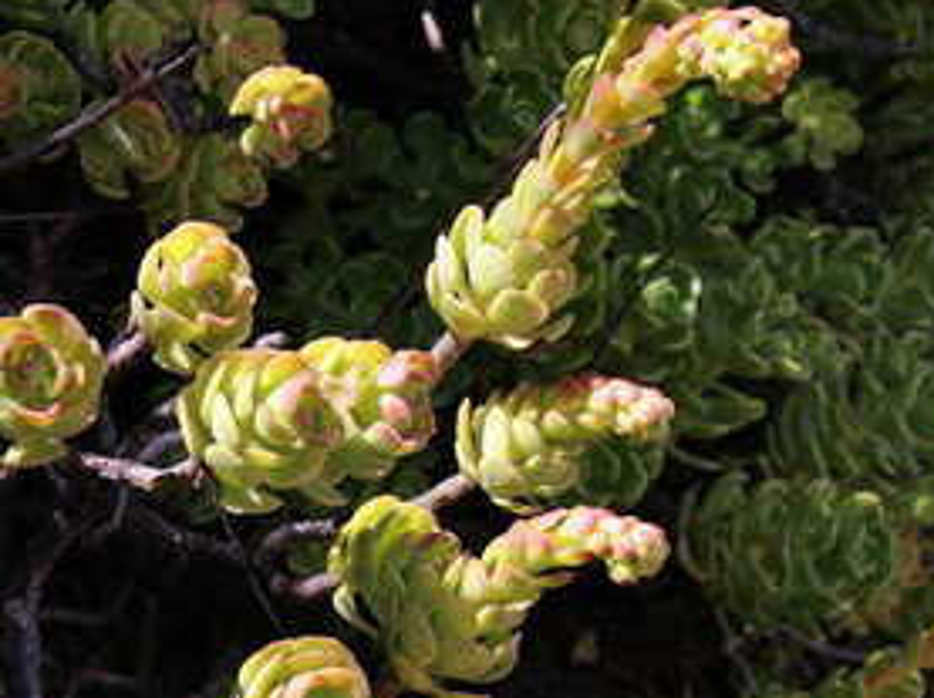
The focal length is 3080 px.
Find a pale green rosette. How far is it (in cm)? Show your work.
Location: (467, 588)
Edge pixels: (338, 608), (665, 547)
Apparent size = √((665 − 338)² + (608 − 547)²) = 333 px
Physical size ≈ 6.0 cm
Distance = focal length × physical size / apparent size = 3080 × 6.0 / 333 = 55.5 cm
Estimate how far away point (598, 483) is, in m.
0.676
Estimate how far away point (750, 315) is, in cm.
70.7
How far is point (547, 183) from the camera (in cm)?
54.2
